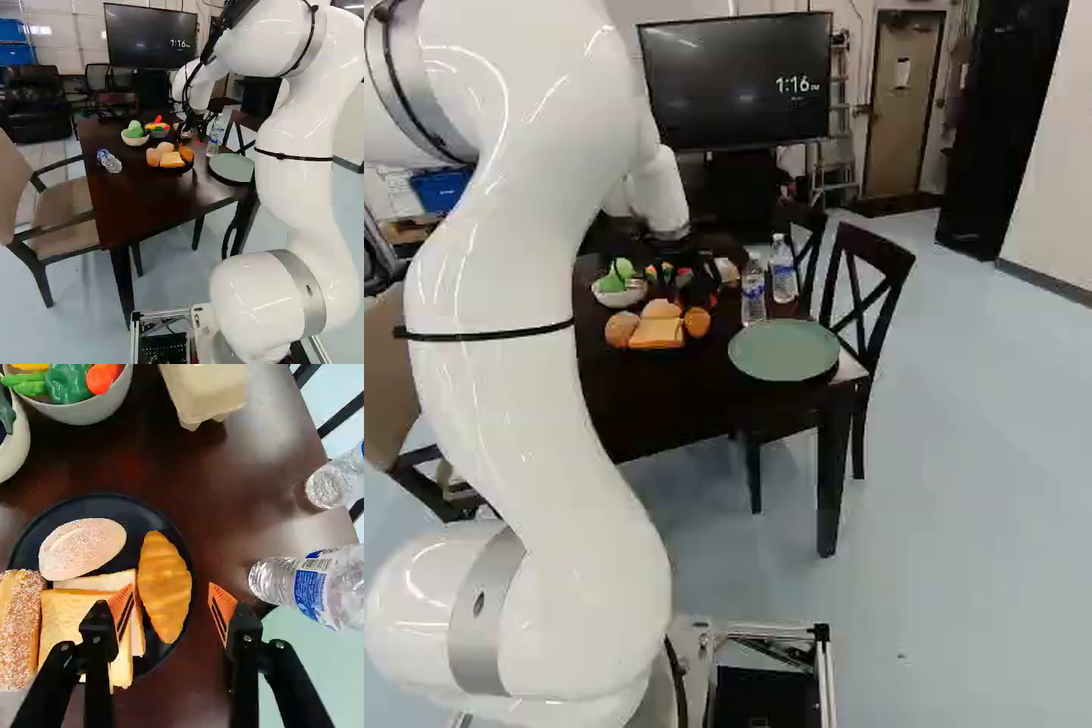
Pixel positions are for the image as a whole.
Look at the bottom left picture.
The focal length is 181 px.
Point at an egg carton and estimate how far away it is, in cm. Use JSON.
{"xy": [205, 391], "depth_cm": 21.2}
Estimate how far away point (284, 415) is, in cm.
27.9
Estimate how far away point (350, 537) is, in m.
0.269
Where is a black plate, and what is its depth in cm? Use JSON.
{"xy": [117, 504], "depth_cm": 25.3}
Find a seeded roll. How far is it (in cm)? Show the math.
Pixel: (82, 548)
Edge pixels: (38, 563), (123, 528)
Size in pixels = √((123 - 38)² + (563 - 528)²) = 92 px
True size ≈ 10.5 cm
Depth = focal length × true size / size in pixels = 181 × 10.5 / 92 = 20.7 cm
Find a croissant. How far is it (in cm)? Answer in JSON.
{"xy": [164, 586], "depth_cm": 21.1}
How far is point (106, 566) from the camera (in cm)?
24.9
